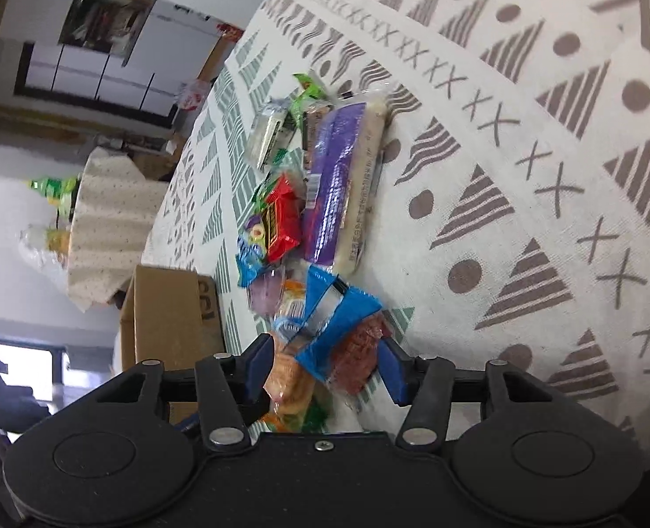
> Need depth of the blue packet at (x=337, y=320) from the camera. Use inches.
7 in
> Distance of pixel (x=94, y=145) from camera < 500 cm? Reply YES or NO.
YES
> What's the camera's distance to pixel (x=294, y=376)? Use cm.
18 cm
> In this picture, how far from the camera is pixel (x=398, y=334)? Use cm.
17 cm
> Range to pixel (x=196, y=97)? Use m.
2.16 m
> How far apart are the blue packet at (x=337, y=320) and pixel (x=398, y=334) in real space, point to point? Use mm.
34 mm
